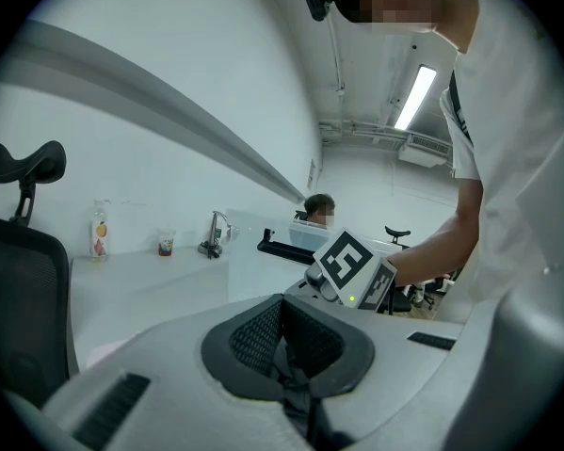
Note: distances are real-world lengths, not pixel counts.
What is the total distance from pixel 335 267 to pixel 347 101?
9.603ft

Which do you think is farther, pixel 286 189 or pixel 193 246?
pixel 286 189

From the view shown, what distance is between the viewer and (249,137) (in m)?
0.854

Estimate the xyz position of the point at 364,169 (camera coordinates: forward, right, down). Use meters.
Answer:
(2.794, 1.821, -1.225)

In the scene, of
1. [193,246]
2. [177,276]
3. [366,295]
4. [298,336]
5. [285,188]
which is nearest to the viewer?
[298,336]

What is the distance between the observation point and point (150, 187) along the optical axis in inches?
20.36

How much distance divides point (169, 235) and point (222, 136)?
0.659 metres

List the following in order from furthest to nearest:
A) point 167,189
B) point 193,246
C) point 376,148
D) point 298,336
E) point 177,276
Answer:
1. point 376,148
2. point 193,246
3. point 167,189
4. point 177,276
5. point 298,336

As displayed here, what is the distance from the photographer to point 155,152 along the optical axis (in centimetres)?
49.4

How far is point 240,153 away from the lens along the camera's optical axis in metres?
1.020

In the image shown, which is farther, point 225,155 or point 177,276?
point 225,155

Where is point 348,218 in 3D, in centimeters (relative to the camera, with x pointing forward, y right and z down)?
(291.8, 143.5, -14.3)

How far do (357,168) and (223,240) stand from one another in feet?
10.234

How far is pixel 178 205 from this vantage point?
67.7 cm

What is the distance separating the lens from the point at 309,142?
207.8cm

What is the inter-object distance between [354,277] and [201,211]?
0.920 metres

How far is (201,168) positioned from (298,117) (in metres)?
1.389

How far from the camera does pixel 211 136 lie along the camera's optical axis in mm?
749

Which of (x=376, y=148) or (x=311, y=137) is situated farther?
(x=376, y=148)

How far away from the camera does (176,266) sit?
52.6 cm

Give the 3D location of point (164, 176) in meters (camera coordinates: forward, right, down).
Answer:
(0.569, -0.579, -0.244)

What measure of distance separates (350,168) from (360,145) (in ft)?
1.907

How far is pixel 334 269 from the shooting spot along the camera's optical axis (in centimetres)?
16.1
